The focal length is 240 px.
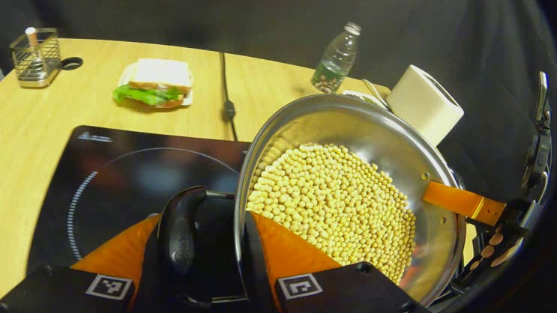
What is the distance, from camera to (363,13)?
641mm

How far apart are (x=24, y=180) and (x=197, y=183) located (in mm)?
233

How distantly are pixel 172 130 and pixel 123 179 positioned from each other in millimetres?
151

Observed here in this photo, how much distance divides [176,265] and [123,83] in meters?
0.398

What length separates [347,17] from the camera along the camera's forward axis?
0.641 metres

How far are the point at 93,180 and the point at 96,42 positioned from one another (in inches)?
19.38

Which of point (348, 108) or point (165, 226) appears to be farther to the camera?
point (348, 108)

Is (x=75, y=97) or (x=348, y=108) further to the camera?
(x=75, y=97)

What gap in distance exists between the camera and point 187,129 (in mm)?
356

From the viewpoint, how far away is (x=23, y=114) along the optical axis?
0.216m

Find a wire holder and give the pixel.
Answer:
[33, 58]

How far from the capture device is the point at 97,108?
0.976 ft

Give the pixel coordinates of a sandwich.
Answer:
(155, 81)

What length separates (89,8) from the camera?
373mm

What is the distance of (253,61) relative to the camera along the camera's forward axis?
60.0cm

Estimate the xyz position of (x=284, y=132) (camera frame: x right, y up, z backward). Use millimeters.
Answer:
(5, 23, -202)

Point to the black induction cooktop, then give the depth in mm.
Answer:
(114, 171), 210 mm

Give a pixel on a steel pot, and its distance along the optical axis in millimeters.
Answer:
(361, 123), 252 millimeters

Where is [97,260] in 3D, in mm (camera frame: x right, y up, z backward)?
(-70, -56, -72)

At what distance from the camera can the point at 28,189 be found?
172 mm

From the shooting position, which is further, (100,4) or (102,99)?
(100,4)
